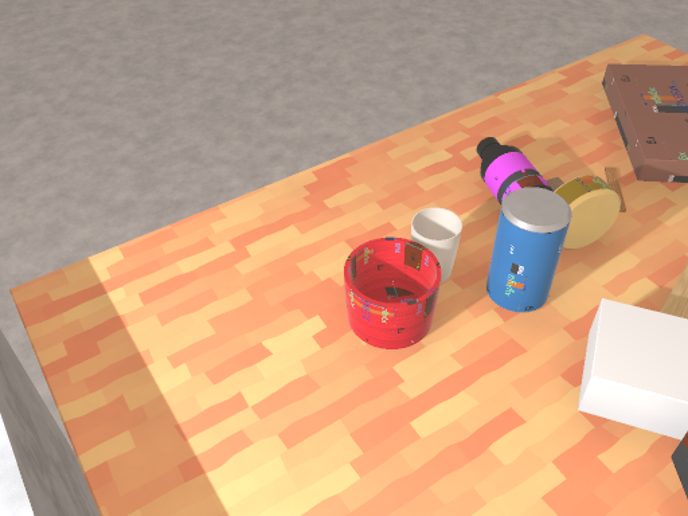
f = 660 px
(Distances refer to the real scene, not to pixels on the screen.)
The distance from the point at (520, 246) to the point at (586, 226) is 5.8 inches.
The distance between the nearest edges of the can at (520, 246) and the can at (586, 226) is 1.4 inches.
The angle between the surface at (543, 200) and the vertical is 90 deg.
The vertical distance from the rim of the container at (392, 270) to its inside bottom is 2.6 inches.
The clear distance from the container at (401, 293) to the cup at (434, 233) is 0.4 inches.
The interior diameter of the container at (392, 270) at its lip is 3.4 inches.
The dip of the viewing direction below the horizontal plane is 45 deg.
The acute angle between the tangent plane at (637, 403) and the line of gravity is 0 deg.
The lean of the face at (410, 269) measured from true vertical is 3 deg.
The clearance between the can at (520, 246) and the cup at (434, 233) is 1.4 inches.
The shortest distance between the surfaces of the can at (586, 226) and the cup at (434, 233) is 4.2 inches.
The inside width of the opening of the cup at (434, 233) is 2.0 inches.
